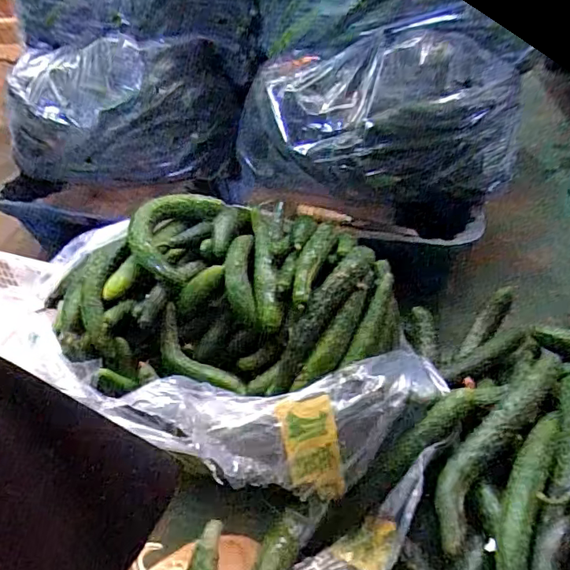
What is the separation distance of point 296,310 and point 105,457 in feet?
0.909

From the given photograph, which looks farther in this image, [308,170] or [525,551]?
[308,170]

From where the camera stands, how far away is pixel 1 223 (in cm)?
130.2

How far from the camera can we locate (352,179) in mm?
836

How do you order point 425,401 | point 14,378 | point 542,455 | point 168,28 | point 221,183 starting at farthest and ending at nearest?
1. point 221,183
2. point 168,28
3. point 425,401
4. point 542,455
5. point 14,378

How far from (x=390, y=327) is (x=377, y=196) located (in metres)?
0.309

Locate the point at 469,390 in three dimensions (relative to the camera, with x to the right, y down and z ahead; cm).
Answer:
(20.8, 11.9, 56.1)

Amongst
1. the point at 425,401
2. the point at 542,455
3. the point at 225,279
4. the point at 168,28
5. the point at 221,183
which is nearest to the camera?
the point at 542,455

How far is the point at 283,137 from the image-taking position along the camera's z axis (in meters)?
0.849

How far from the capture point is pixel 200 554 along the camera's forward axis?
49.4 cm

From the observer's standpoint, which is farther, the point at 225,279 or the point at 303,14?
the point at 303,14

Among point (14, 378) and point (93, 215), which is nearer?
point (14, 378)

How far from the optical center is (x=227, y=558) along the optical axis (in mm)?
588

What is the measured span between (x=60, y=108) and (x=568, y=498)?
907mm

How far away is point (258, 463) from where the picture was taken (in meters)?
0.519

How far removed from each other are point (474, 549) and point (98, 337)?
47.8 centimetres

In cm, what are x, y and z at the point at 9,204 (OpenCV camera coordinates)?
(-57.0, -16.7, 103.0)

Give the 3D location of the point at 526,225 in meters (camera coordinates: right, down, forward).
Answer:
(0.468, -0.115, 0.964)

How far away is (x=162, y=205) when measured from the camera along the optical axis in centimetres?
72.3

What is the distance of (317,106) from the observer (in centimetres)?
77.1

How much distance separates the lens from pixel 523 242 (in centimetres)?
98.7

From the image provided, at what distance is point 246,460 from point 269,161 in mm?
553

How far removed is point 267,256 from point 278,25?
0.503m
